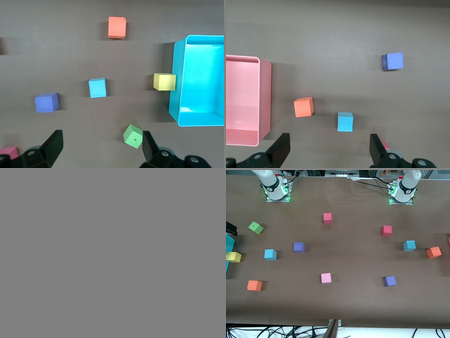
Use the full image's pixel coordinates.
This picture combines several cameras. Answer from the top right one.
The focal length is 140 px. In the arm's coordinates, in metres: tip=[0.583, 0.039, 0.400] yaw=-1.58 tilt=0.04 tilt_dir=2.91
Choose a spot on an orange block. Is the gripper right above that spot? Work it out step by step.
Orange block: pixel (304, 106)
Where the gripper would land: (337, 87)
Error right in the image ≈ -0.127 m
Error up in the image ≈ -0.060 m
Image right, in the arm's axes = (cos(yaw), sin(yaw)) = (cos(-1.58), sin(-1.58)) = (-0.009, -1.000)
Image up, in the arm's axes = (-sin(yaw), cos(yaw)) = (1.000, -0.009)
Move = error right × image right + error up × image up = -0.127 × (-0.009, -1.000) + (-0.060) × (1.000, -0.009) = (-0.059, 0.128) m
New position = tip + move = (0.583, 0.039) + (-0.059, 0.128) = (0.524, 0.167) m
Distance to move = √((-0.059)² + 0.128²) = 0.141 m
Lined up (within 0.02 m)? 0.141 ≥ 0.02, so no
